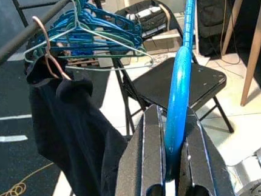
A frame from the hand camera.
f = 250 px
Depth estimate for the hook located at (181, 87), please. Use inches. approx. 3.3 inches
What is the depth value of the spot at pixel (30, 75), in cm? approx. 54.2 centimeters
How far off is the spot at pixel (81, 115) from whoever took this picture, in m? approx. 0.502 meters
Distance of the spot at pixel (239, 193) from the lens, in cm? approx. 34.3 centimeters
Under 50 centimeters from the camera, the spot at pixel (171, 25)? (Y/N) N
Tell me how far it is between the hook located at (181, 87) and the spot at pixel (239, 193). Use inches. approx. 12.7 inches
